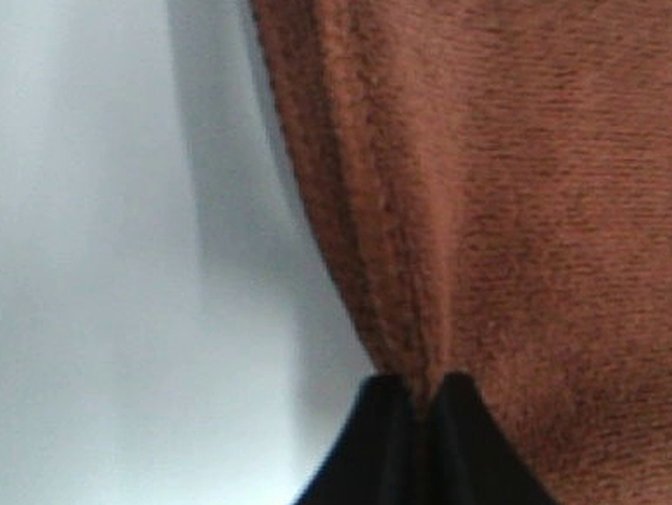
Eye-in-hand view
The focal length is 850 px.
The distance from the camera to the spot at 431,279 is 5.3 inches.
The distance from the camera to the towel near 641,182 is 6.4 inches.
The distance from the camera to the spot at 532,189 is 6.0 inches.
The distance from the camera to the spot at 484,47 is 5.9 inches.
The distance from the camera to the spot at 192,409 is 5.6 inches.
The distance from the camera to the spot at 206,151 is 5.3 inches.
